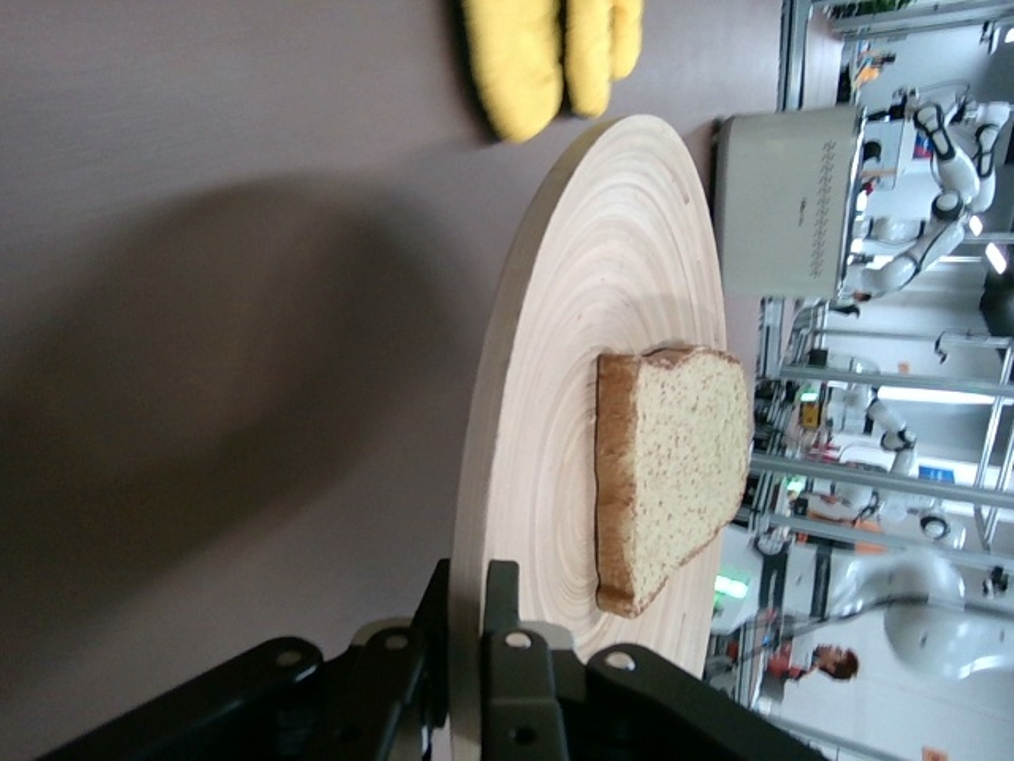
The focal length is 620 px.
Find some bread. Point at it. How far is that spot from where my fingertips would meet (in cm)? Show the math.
Where the fingertips would meet: pixel (473, 619), depth ~ 16.4 cm
Bread: pixel (682, 478), depth ~ 28.5 cm
Forward = object depth - fingertip depth = 28.5 - 16.4 = 12.1 cm
Right of the fingertips ~ 8.9 cm
Down from the fingertips ~ -2.0 cm
Total distance = sqrt(forward**2 + right**2 + down**2) = sqrt(12.1**2 + 8.9**2 + (-2.0)**2) = 15.2 cm
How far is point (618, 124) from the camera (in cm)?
19.3
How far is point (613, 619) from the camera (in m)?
0.279
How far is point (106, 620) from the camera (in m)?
0.179
